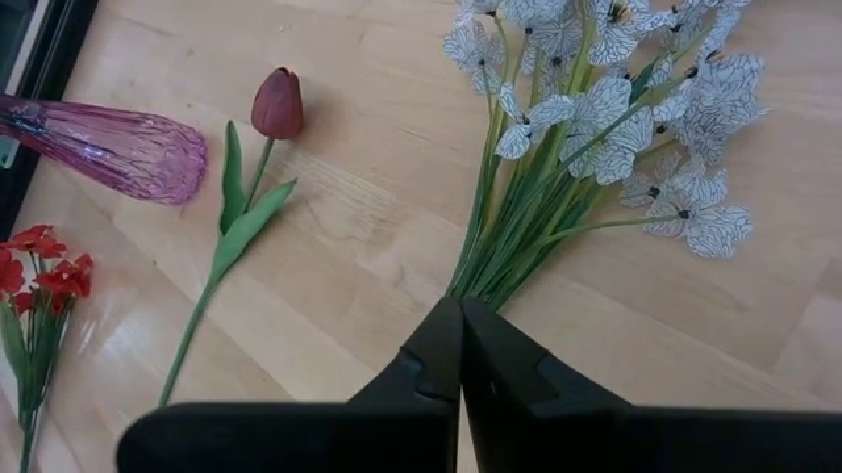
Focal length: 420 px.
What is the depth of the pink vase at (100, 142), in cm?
29.6
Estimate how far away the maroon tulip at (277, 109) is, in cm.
25.8
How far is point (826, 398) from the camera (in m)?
0.144
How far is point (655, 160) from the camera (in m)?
0.173
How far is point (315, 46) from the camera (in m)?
0.294
